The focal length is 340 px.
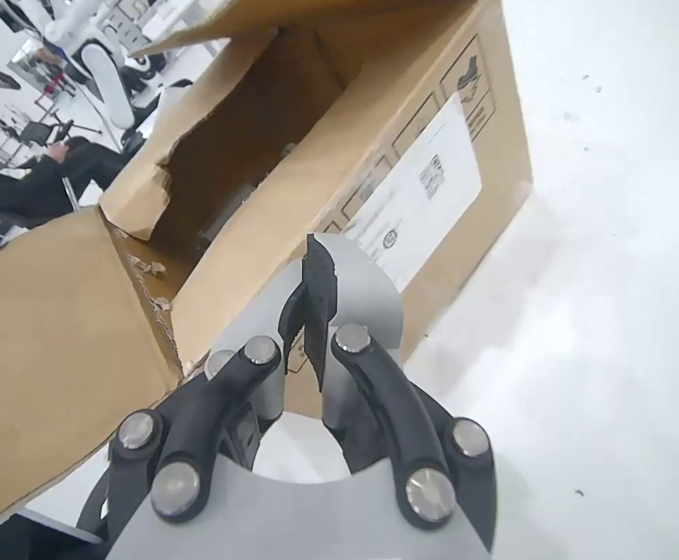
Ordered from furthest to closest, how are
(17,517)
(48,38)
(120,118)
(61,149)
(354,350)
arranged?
(120,118) → (61,149) → (48,38) → (17,517) → (354,350)

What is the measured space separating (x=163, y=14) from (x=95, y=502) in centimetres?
220.7

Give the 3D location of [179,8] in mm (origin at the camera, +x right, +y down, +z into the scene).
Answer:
(-801, -1356, 1520)

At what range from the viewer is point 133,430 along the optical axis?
0.070m

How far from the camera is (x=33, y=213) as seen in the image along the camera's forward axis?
1618 millimetres

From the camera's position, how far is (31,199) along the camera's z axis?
1.589 meters

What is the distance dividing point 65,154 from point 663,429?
2355 millimetres

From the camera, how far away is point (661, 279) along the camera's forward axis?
0.214 m

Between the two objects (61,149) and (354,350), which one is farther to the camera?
(61,149)

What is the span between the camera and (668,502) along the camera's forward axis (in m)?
0.169

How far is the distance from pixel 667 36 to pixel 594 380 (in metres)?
0.296

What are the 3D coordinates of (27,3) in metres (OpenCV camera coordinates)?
(-1.452, -1.292, 1.295)

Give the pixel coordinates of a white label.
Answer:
(429, 184)

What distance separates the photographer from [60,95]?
14.058ft

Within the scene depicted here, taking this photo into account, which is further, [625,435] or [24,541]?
[24,541]

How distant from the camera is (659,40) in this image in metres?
0.263

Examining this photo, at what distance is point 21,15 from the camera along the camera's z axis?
52.27 inches

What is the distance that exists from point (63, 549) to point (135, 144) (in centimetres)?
193.3
